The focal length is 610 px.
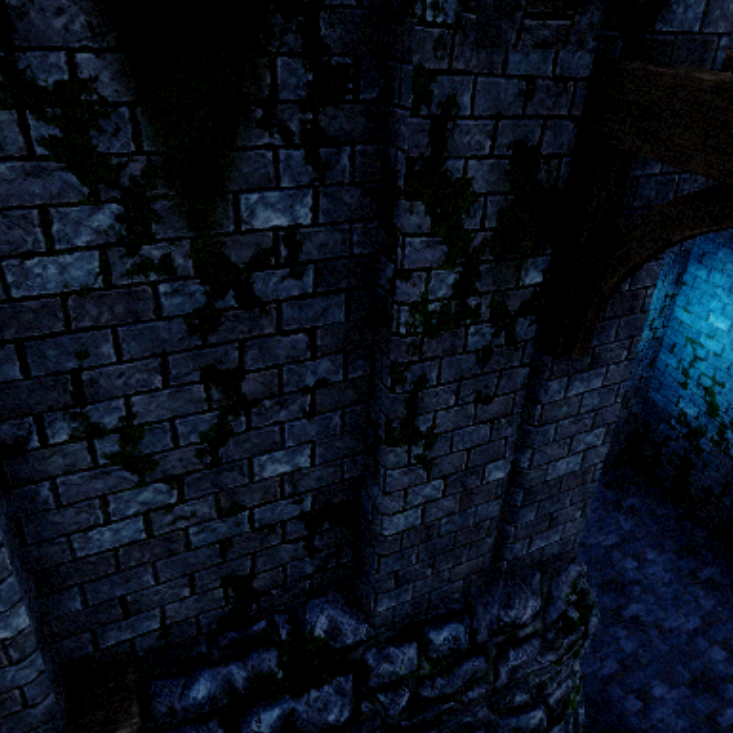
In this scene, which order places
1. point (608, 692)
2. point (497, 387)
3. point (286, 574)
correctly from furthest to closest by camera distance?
point (608, 692), point (286, 574), point (497, 387)

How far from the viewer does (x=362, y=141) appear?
2819 millimetres

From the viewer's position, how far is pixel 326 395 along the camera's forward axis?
3.55 meters

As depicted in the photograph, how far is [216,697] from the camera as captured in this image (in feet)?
13.4

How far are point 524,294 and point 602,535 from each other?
7350 mm

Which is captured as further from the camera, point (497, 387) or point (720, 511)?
point (720, 511)

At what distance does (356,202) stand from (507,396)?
1585 mm

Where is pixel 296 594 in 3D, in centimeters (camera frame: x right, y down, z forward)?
(-47, 154, 437)

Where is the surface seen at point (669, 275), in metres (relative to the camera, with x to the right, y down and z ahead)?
(4.47, -1.36, 8.67)

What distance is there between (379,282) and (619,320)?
172 centimetres

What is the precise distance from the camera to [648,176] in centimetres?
331

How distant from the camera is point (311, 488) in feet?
12.8

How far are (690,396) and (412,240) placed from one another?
322 inches

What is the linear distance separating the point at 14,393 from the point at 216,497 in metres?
1.25

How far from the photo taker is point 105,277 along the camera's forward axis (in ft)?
8.78

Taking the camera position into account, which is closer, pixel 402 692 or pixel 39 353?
pixel 39 353

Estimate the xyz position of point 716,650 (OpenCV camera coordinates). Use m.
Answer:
(4.52, 3.60, 8.01)

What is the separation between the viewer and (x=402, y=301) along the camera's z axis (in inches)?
121

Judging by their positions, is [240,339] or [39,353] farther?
[240,339]

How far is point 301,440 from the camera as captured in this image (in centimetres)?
366

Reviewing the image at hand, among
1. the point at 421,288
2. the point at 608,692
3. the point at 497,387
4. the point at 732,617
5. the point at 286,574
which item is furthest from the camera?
the point at 732,617

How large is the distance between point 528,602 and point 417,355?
2.71 meters

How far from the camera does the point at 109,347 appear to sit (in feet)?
9.38
